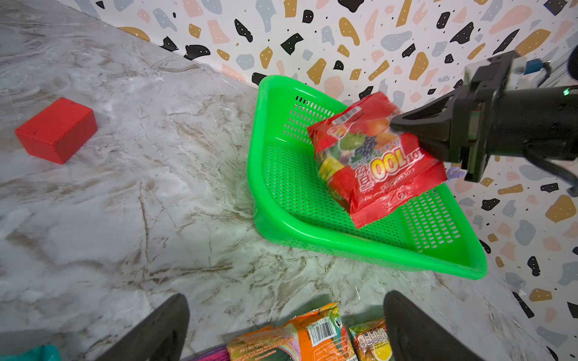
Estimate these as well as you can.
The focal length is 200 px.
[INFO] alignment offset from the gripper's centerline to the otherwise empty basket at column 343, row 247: right: 5.4 centimetres, down: 4.2 centimetres
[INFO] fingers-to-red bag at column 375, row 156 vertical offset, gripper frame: up: 1.1 centimetres
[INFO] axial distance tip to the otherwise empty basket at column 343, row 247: 8.2 centimetres
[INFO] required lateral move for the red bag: right
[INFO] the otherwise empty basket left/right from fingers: right: 5.4 centimetres
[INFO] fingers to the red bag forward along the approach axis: 16.7 centimetres
